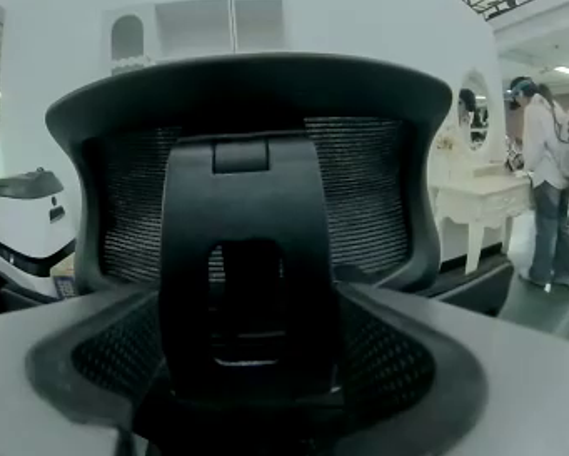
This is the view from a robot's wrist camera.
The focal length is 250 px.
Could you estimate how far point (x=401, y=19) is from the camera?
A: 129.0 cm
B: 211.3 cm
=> A
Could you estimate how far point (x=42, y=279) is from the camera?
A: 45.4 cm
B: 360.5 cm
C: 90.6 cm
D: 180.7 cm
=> C
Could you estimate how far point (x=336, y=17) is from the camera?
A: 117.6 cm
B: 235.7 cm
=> A
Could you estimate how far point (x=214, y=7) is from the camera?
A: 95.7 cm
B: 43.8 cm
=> A
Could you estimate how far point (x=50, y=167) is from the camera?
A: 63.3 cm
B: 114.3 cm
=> B
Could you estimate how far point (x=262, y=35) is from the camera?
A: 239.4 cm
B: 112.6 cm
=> B
